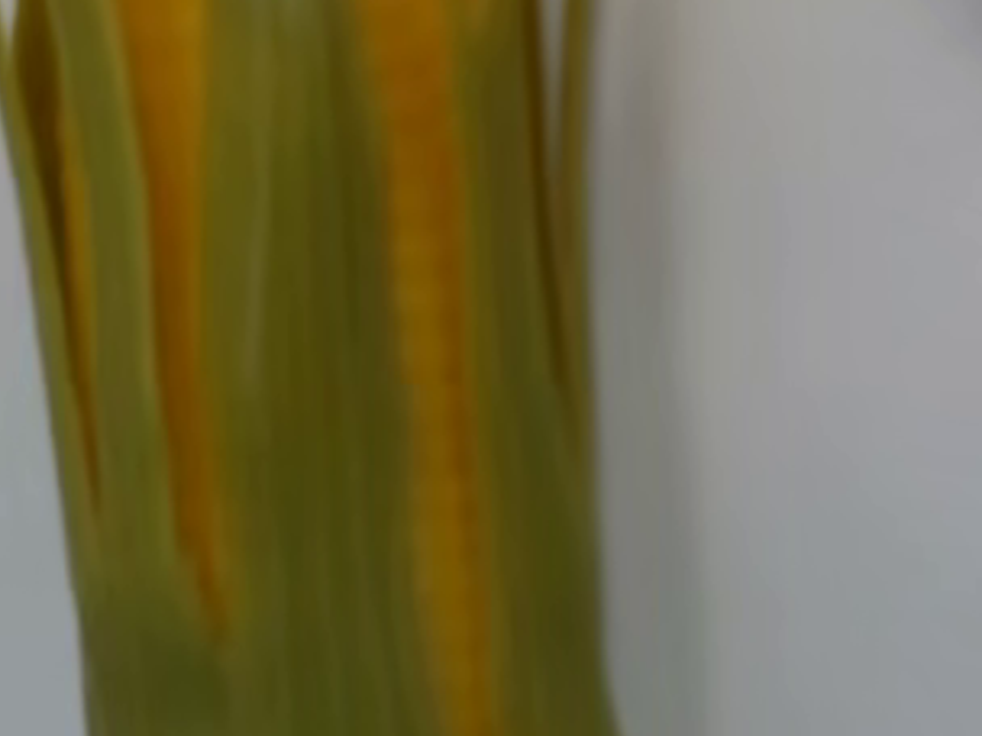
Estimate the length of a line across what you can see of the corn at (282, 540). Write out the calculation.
Actual size ≈ 4.1 cm
Edges: (72, 572), (593, 495)
Apparent size = sqrt((593 - 72)^2 + (572 - 495)^2) = 527 px
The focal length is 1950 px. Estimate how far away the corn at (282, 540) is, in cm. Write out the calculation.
Distance from the camera = focal length * actual size / apparent size = 1950 * 4.1 / 527 = 15.2 cm
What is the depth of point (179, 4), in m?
0.138
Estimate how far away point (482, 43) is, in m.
0.143
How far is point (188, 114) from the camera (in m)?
0.139
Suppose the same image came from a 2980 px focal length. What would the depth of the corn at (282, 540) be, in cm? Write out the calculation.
Distance from the camera = focal length * actual size / apparent size = 2980 * 4.1 / 527 = 23.2 cm
